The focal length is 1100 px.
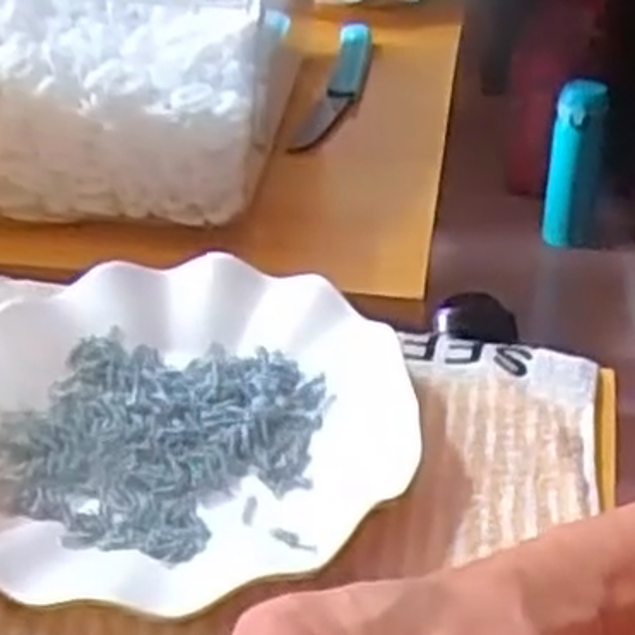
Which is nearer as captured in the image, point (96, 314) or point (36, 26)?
point (96, 314)

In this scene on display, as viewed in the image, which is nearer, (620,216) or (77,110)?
(77,110)

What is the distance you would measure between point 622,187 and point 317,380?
107.0 centimetres

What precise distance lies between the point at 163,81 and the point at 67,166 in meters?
0.067

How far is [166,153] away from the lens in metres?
0.522

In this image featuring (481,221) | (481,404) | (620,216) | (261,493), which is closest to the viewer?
(261,493)

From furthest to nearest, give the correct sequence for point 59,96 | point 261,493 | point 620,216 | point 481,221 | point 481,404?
point 481,221
point 620,216
point 59,96
point 481,404
point 261,493

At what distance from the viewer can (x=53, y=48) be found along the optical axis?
1.691ft

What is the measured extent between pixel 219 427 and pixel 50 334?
90mm

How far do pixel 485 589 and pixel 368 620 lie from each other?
0.104 ft

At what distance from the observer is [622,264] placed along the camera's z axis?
56.50 inches

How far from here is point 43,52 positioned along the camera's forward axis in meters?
0.517

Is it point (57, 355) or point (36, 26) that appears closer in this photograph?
point (57, 355)

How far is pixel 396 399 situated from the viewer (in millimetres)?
438

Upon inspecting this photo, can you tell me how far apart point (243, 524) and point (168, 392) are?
0.071 metres

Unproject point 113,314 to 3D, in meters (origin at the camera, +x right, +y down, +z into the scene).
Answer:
(-0.088, -0.002, 0.484)

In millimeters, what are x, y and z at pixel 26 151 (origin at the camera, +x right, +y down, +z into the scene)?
(-140, -80, 535)

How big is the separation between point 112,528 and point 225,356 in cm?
9.6

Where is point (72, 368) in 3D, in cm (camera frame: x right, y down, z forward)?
(-10.0, 2.1, 46.3)

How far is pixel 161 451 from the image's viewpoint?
429 mm

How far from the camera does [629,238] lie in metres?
1.447

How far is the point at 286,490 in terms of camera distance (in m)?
0.415

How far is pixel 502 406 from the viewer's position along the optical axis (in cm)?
45.4
